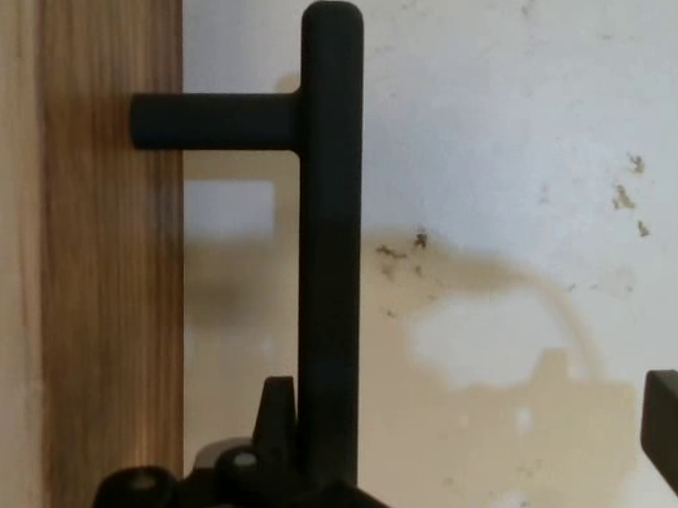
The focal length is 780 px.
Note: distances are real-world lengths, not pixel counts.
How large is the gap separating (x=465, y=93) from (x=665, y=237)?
0.252 ft

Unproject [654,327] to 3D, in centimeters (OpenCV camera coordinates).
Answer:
(9.9, 2.3, 24.9)

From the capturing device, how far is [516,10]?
247mm

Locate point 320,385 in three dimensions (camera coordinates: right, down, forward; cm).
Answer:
(-0.5, 3.2, 18.9)

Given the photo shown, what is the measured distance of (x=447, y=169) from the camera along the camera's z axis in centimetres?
25.0

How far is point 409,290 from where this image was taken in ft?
0.829

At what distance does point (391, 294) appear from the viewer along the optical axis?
253 mm

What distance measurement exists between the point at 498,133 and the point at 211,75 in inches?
3.69

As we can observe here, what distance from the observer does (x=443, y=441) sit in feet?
0.835

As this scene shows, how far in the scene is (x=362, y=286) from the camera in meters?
0.254

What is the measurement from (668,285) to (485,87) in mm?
84

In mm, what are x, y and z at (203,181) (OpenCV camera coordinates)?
(-44, -24, 254)

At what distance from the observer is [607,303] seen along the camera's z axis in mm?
249

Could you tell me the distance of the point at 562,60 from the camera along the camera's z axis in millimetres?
247

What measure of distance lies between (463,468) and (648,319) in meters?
0.075

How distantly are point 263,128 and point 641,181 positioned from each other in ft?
0.415

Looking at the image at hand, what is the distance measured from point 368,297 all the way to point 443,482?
6.5cm

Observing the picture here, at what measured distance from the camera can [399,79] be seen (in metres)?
0.250
